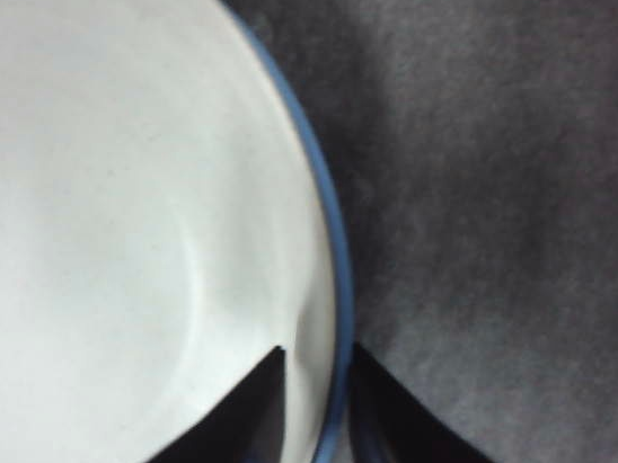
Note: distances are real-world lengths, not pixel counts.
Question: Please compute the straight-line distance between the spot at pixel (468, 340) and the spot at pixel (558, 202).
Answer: They're about 4.3 cm apart.

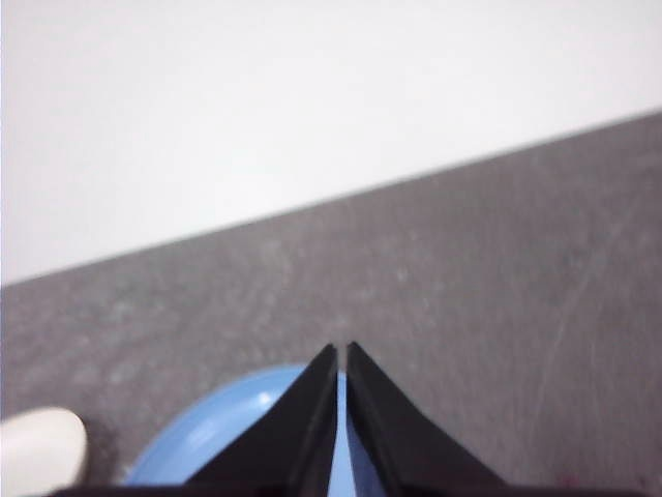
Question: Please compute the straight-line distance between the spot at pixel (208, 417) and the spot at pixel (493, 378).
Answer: They're about 22.8 cm apart.

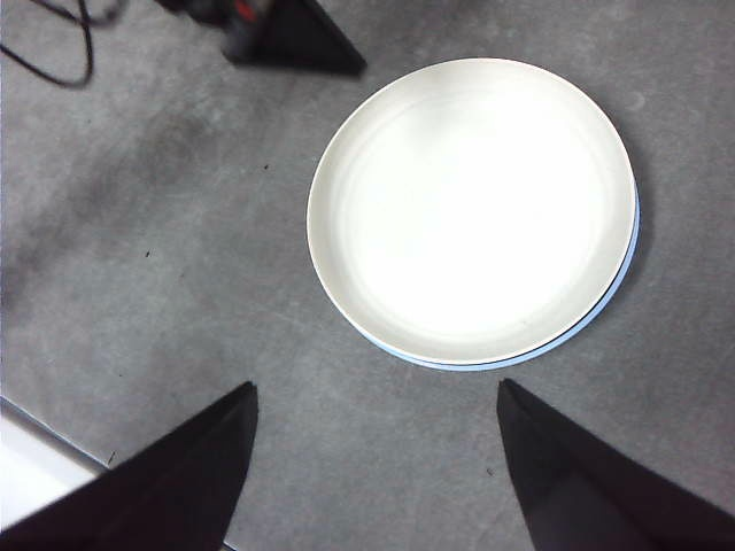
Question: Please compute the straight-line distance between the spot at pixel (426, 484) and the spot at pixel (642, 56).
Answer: They're about 32.1 cm apart.

